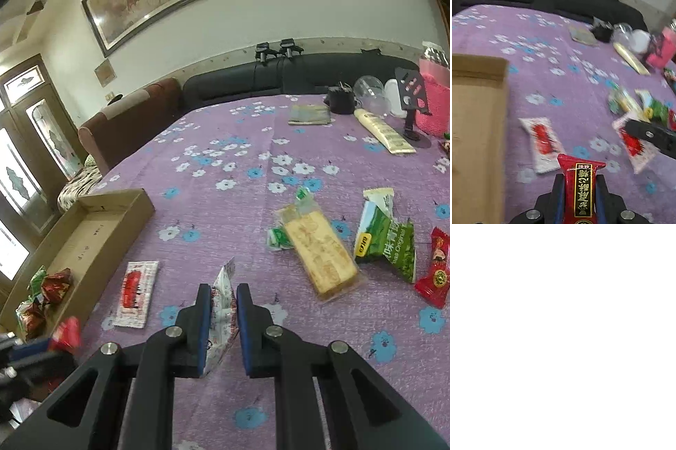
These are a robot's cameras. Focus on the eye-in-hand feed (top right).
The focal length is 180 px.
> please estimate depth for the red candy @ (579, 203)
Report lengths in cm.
Somewhere near 9.7 cm.
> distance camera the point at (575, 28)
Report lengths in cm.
56.8 cm or so.
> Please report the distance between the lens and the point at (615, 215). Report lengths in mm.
It's 73 mm away.
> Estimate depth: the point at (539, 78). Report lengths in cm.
30.2 cm, roughly.
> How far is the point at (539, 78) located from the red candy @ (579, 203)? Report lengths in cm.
Roughly 23.8 cm.
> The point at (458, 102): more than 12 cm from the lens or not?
Yes.
